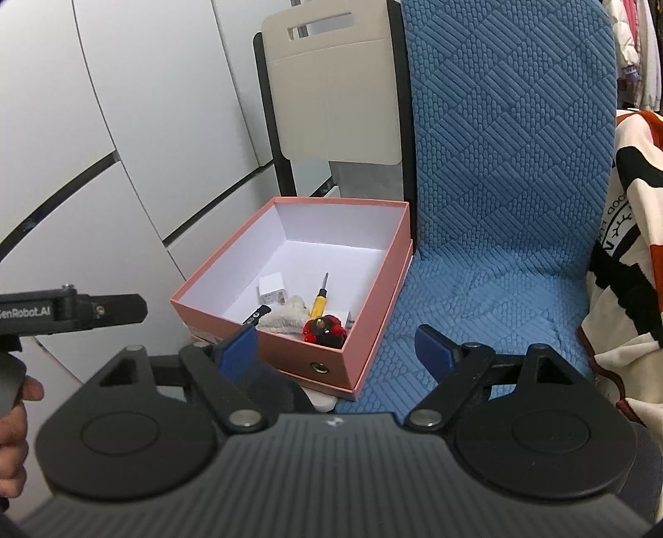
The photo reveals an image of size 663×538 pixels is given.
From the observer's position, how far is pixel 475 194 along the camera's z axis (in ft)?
1.61

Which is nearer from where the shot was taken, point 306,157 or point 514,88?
point 514,88

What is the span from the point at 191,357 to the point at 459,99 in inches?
19.41

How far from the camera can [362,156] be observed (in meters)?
0.57

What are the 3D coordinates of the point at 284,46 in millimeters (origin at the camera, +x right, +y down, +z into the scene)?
(-106, -426, 515)

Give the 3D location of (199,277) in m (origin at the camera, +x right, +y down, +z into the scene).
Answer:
(-0.238, 0.036, 0.499)

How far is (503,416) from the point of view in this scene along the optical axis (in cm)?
5.2

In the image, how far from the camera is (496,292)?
1.605ft

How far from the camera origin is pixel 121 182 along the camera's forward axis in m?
0.49

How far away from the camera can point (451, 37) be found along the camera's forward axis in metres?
0.36

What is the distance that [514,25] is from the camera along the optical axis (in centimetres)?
30.0

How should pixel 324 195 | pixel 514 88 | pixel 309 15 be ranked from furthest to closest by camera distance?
pixel 324 195 > pixel 309 15 > pixel 514 88

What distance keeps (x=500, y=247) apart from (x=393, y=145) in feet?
0.90

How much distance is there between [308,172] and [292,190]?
0.32 meters

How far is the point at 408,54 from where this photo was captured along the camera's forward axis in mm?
401

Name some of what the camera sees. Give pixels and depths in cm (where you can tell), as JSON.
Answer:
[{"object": "blue quilted cushion", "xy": [497, 186], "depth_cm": 46.1}, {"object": "yellow screwdriver", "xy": [320, 299], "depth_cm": 52.8}, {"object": "small black stick", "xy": [257, 316]}, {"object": "white charger", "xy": [272, 291], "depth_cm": 55.4}, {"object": "red-and-black toy", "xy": [325, 328], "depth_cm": 39.0}, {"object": "pink box", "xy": [289, 345], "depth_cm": 35.1}]

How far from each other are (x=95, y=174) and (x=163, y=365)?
1.853 feet
